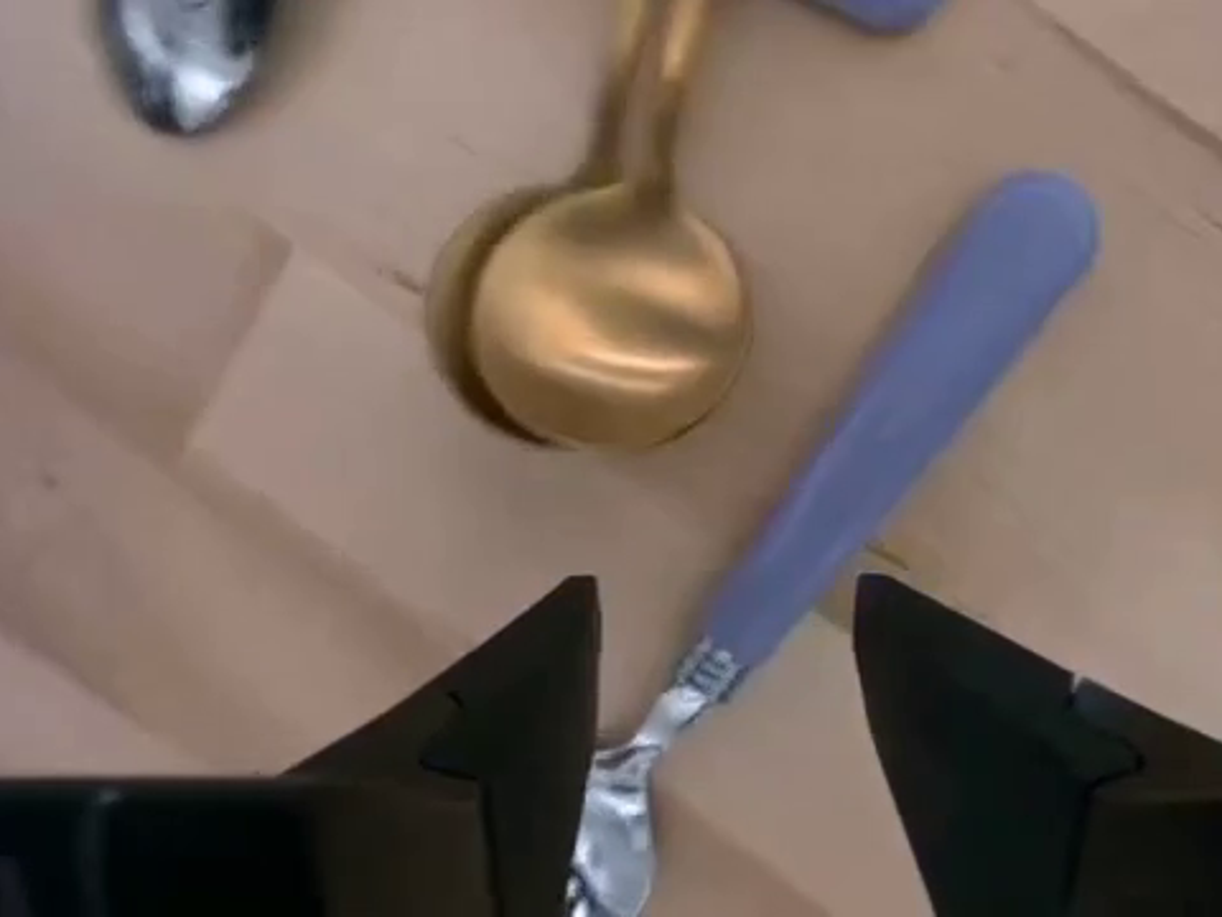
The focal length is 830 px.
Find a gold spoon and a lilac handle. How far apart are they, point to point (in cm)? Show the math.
Gold spoon: pixel (612, 317), depth ≈ 11.0 cm
Lilac handle: pixel (1019, 255), depth ≈ 12.0 cm
Difference in the image plane ≈ 6.0 cm
Depth difference = 12.0 - 11.0 = 1.0 cm
Total distance = √(difference in the image plane² + depth difference²) = √(6.0² + 1.0²) = 6.1 cm
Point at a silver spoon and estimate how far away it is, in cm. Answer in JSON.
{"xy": [184, 42], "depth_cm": 12.6}
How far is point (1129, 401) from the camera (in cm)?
12.4
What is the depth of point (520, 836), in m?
0.066
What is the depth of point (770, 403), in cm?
13.0
